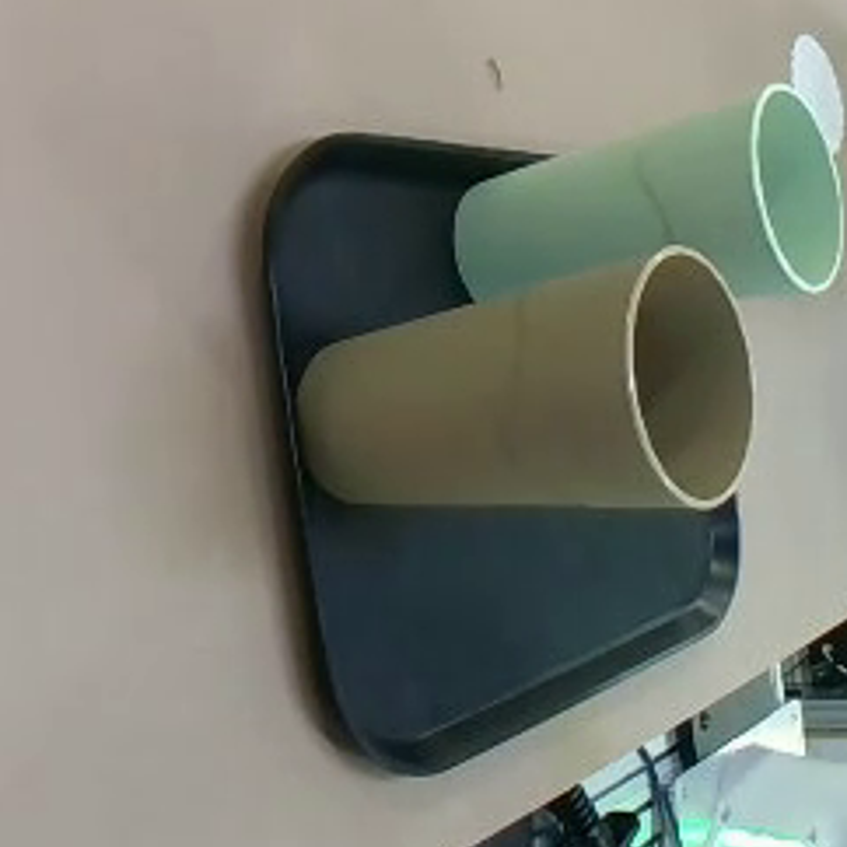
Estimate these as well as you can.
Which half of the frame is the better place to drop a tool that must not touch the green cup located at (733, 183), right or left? Left
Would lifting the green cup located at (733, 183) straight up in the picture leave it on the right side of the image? Yes
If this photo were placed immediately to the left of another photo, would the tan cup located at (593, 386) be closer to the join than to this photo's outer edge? Yes
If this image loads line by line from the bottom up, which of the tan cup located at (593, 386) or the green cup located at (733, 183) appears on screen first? The tan cup
